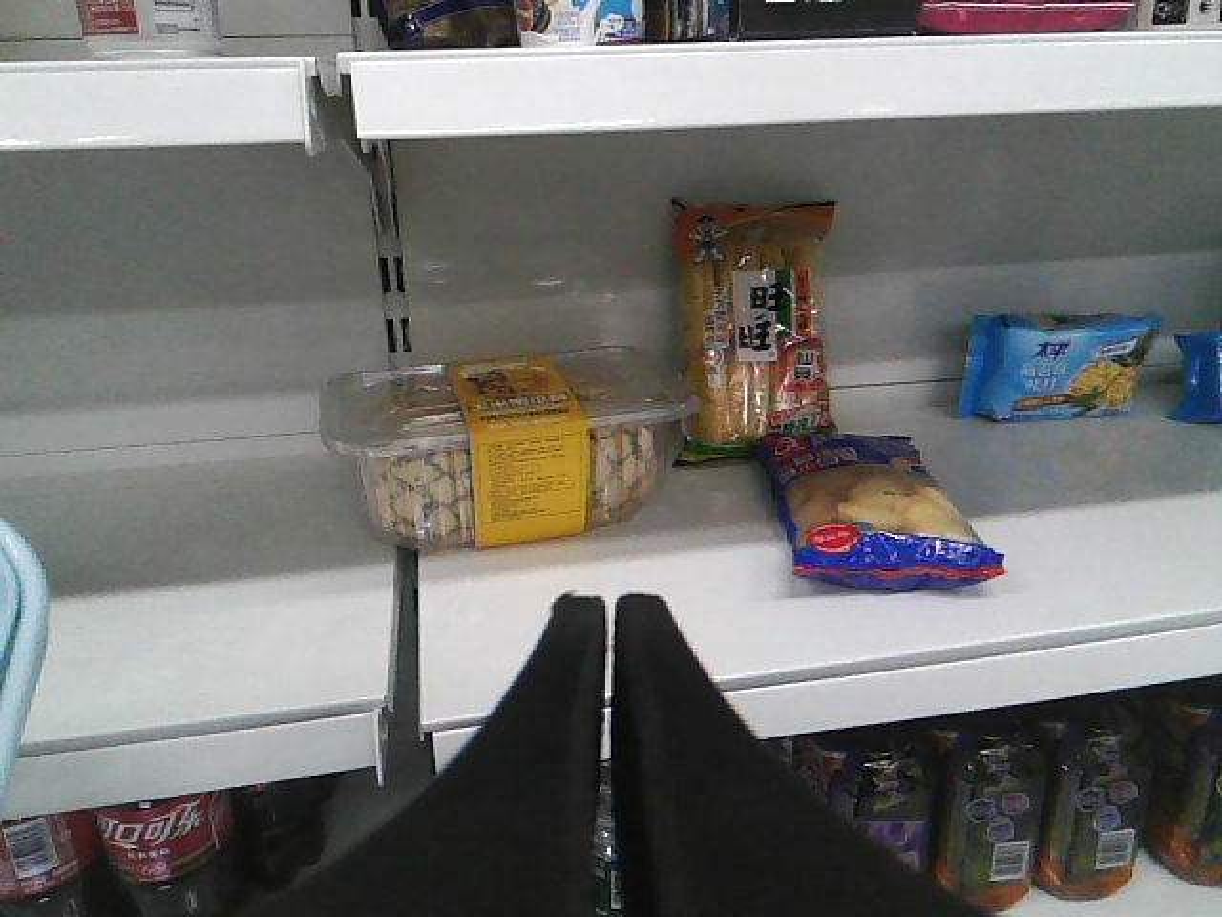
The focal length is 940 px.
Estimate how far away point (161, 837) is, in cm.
61.1
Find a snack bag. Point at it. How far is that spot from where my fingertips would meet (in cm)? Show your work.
Where the fingertips would meet: pixel (612, 661), depth ≈ 12.0 cm
Snack bag: pixel (749, 258), depth ≈ 73.4 cm
Forward = object depth - fingertip depth = 73.4 - 12.0 = 61.4 cm
Right of the fingertips ≈ 10.7 cm
Down from the fingertips ≈ -16.1 cm
Straight-line distance = sqrt(forward^2 + right^2 + down^2) = sqrt(61.4^2 + 10.7^2 + (-16.1)^2) = 64.4 cm
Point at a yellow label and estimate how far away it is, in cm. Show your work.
Position in the image: (524, 415)
Edge pixels: (472, 455), (587, 437)
Span in pixels = sqrt((587 - 472)^2 + (455 - 437)^2) = 116 px
Real span ≈ 7.3 cm
Depth = focal length * real span / span in pixels = 940 * 7.3 / 116 = 59.2 cm
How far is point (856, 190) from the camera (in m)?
0.79
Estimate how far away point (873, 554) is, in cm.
54.4
